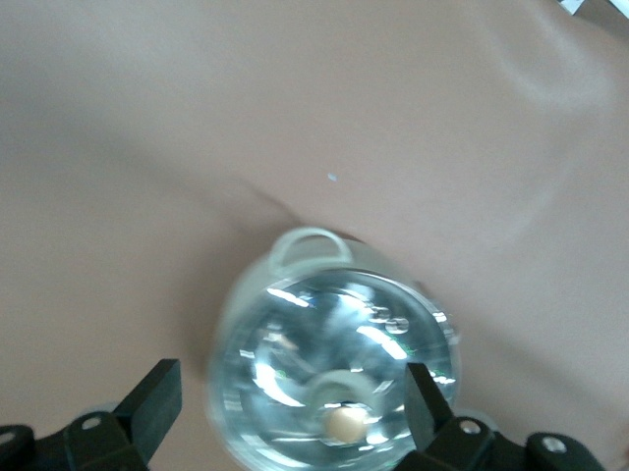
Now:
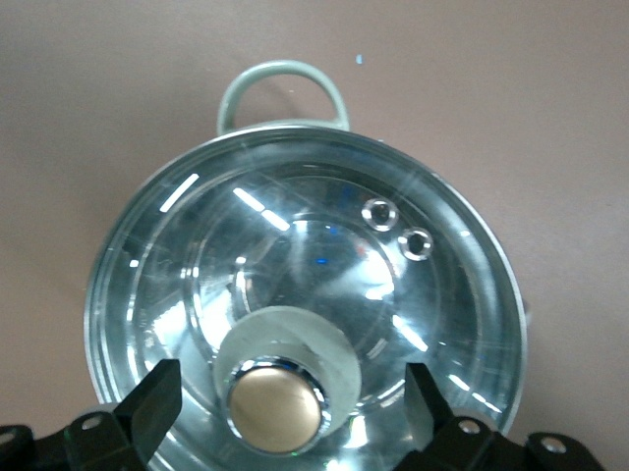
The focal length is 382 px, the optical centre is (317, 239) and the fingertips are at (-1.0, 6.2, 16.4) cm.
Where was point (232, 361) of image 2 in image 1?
[314, 407]
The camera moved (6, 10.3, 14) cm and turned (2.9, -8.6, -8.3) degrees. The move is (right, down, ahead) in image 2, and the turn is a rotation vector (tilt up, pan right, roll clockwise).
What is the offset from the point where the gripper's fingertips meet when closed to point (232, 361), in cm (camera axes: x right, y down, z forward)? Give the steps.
Same point in image 1: (314, 407)
Lens distortion: small
Without the rotation = (314, 407) rotated by (-2.9, 8.6, 8.3) degrees = (346, 434)
Parallax in x = 346 − 232 = 114 px
Pixels from centre = 346 − 317 = 29 px
Depth = (focal length × move right − pixels from centre × move ahead) / parallax = (382 × 6 − 29 × 14) / 114 = (2292 − 406) / 114 = 1886 / 114 = 16.5 cm
Right of the camera = (x − centre x) × depth / focal length = (232 − 317) × 16.5 / 382 = -3.7 cm
Down from the camera = (y − centre y) × depth / focal length = (361 − 239) × 16.5 / 382 = 5.3 cm
Offset = (right, down, depth) − fingertips = (-3.7, 5.3, 16.5) − (-1.0, 6.2, 16.4) = (-2.7, -0.9, 0.1) cm
Would the fingertips close on that exact spot? maybe
